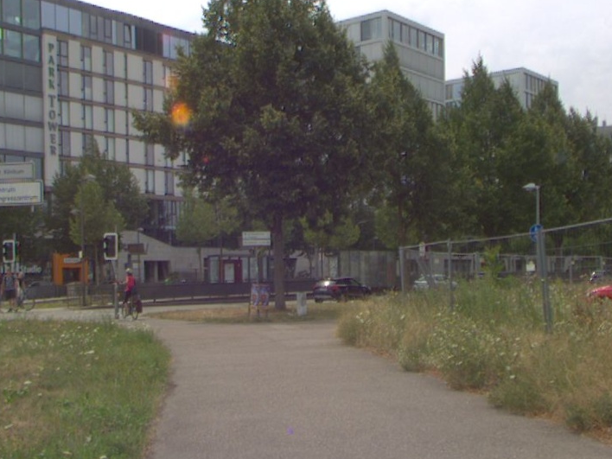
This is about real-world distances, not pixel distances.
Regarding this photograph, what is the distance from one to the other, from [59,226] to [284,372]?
2372 inches

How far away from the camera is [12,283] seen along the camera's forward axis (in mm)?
37199

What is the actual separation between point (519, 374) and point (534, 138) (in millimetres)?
40102

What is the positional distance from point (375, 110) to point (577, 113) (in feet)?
109

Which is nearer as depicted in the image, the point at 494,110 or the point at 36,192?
the point at 36,192

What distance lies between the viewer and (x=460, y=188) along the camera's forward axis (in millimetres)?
40721

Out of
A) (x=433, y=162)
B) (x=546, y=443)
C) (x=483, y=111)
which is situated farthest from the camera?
(x=483, y=111)

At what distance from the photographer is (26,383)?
9649 millimetres

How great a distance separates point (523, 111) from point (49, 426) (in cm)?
4583

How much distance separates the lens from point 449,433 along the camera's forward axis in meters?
7.58

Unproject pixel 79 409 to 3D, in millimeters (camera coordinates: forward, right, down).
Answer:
(7827, -2154, 1638)

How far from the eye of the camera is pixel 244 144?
30869 mm

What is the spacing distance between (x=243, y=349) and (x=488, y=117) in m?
34.7

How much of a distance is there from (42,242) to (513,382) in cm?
6172

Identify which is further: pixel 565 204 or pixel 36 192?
pixel 565 204

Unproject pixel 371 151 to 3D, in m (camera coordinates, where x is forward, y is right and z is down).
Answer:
(32.88, 2.44, -2.83)

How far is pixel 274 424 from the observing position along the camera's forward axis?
26.9 ft

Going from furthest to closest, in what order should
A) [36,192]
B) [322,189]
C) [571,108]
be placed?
[571,108] → [322,189] → [36,192]

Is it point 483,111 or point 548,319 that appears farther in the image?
point 483,111

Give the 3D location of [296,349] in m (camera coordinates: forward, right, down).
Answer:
(16.71, -0.22, 2.28)

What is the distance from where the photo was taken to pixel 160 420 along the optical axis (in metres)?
8.45

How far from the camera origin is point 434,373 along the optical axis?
39.7 feet

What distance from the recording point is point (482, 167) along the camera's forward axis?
47865 mm
